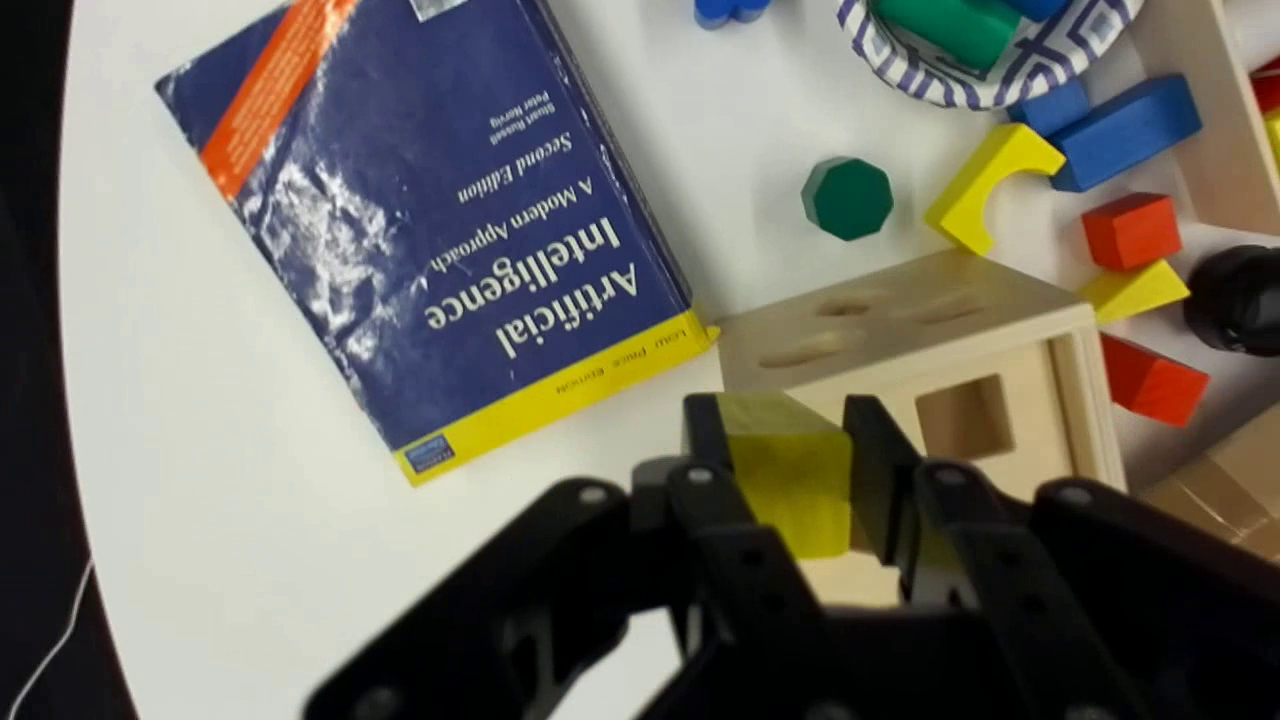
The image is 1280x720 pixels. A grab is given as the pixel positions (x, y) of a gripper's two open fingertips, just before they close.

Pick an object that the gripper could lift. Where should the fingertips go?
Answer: [[774, 204], [908, 184]]

